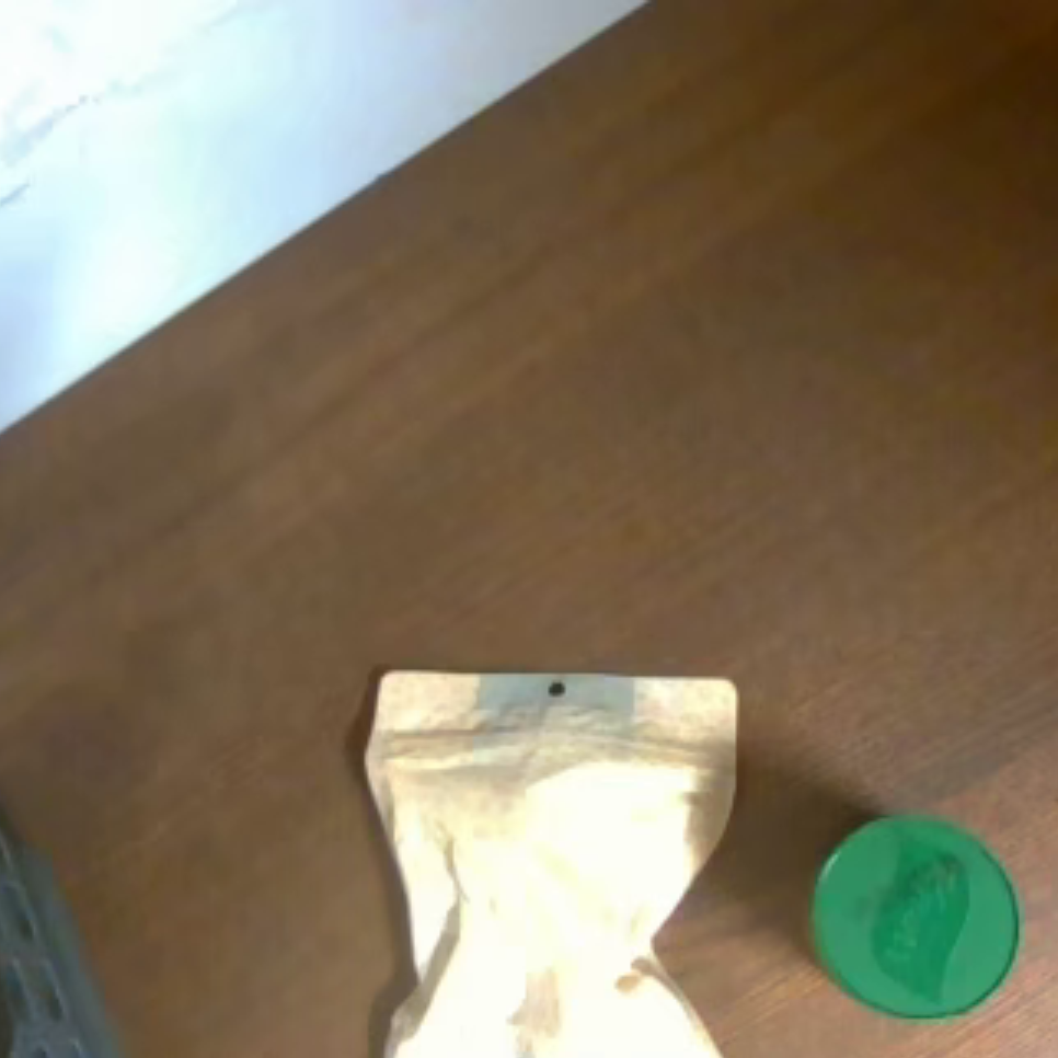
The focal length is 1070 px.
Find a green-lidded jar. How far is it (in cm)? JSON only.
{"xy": [918, 921], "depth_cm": 34.7}
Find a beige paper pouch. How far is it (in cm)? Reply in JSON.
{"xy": [553, 777], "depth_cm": 43.0}
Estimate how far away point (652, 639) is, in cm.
47.5
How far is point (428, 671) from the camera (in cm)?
48.9
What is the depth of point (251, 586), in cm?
51.8
